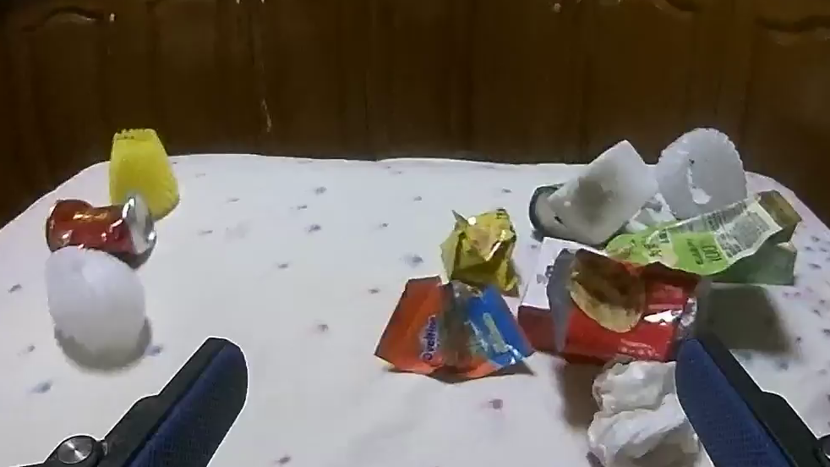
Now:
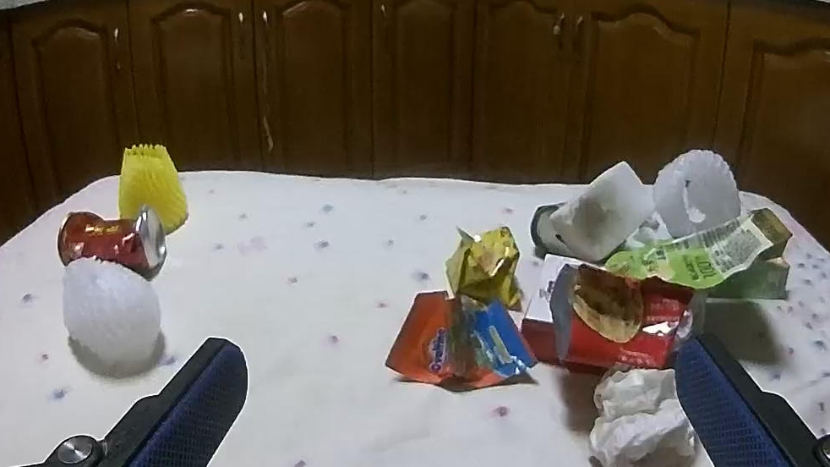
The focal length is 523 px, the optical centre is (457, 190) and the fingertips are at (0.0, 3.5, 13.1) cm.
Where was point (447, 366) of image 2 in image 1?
[439, 356]
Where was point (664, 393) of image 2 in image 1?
[666, 388]
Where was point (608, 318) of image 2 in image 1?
[609, 306]
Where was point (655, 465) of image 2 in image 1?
[656, 462]
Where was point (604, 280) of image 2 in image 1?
[604, 266]
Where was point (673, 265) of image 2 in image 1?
[676, 249]
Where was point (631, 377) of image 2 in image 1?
[632, 370]
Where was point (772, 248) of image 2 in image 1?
[781, 232]
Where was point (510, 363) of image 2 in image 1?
[506, 352]
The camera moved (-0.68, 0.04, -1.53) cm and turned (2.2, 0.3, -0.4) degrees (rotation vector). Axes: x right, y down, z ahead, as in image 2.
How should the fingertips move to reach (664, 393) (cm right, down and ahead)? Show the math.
Match in image 1: (666, 388)
Lens distortion: too large to triangulate
Depth: about 22.9 cm
Right of the camera: about 10.2 cm
Down from the camera: about 10.0 cm
From the fingertips = (right, down, depth) - fingertips = (10.2, 10.0, 22.9) - (0.0, 3.5, 13.1) = (10.2, 6.5, 9.8) cm
Between the fingers? no
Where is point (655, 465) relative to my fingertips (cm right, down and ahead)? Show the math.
Match in image 1: (656, 462)
Lens distortion: too large to triangulate
Depth: about 21.5 cm
Right of the camera: about 9.6 cm
Down from the camera: about 13.4 cm
From the fingertips = (right, down, depth) - fingertips = (9.6, 13.4, 21.5) - (0.0, 3.5, 13.1) = (9.6, 9.9, 8.4) cm
Between the fingers? no
